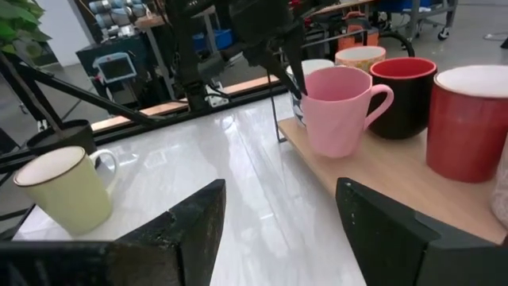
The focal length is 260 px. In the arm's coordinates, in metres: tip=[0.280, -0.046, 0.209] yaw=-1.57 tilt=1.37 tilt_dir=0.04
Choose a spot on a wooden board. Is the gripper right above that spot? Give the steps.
Wooden board: at (381, 183)
Spot straight below the gripper: below the image
Gap right in the image ≈ 0.121 m
Gap up in the image ≈ 0.174 m
Image right, in the arm's axes = (cos(yaw), sin(yaw)) = (cos(-1.57), sin(-1.57)) = (0.001, -1.000)
Image up, in the arm's axes = (-sin(yaw), cos(yaw)) = (1.000, 0.001)
Move = gap right × image right + gap up × image up = 0.121 × (0.001, -1.000) + 0.174 × (1.000, 0.001) = (0.174, -0.121) m
Target = tip + move = (0.280, -0.046) + (0.174, -0.121) = (0.454, -0.167) m
Length of the move = √(0.174² + (-0.121)²) = 0.212 m
Lined up (within 0.02 m)? 0.212 ≥ 0.02, so no
